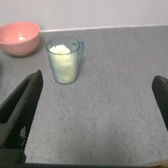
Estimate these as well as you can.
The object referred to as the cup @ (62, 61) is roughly 0.13 m long.
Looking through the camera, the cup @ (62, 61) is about 0.36 m away.
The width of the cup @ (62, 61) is 0.08 m.
